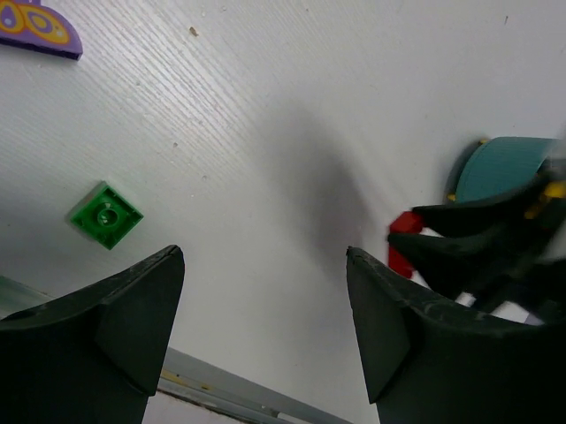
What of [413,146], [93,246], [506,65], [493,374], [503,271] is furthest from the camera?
[506,65]

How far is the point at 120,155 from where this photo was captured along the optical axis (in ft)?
0.79

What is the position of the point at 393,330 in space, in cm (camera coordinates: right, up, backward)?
(3.0, -3.0, -8.9)

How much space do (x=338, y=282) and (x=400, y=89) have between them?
0.22 m

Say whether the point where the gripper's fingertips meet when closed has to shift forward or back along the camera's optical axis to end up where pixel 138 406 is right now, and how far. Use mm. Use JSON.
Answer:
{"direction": "back", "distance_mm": 47}

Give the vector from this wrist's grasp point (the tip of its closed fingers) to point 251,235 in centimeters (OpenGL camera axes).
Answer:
(-1.7, -0.1, -16.4)

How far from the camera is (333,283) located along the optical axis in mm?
386

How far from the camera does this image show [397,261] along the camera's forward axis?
1.085ft

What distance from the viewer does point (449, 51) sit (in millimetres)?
388

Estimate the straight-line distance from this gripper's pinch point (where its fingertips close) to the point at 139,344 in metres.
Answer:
0.06

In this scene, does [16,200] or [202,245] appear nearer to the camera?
[16,200]

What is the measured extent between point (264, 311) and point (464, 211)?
0.20 meters

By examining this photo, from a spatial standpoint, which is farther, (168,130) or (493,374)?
(168,130)

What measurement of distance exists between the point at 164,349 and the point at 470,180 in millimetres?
421

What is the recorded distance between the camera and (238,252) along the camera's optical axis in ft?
1.02

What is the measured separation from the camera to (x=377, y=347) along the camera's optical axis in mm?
104

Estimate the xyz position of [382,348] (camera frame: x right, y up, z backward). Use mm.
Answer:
(30, -38, -98)

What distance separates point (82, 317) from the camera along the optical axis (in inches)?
2.91

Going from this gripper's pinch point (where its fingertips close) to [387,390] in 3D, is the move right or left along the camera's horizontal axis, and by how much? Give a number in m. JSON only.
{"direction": "right", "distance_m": 0.036}

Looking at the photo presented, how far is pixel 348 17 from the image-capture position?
306 mm

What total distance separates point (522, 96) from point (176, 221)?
51.9 cm

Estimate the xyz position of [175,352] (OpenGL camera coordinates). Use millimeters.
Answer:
(-89, -121, -304)

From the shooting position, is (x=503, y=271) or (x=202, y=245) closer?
(x=503, y=271)

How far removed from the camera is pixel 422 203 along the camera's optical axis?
0.43m

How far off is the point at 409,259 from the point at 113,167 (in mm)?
249

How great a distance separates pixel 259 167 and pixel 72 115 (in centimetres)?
14.3

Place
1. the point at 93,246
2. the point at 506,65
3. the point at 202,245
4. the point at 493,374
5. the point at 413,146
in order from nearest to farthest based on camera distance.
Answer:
the point at 493,374
the point at 93,246
the point at 202,245
the point at 413,146
the point at 506,65
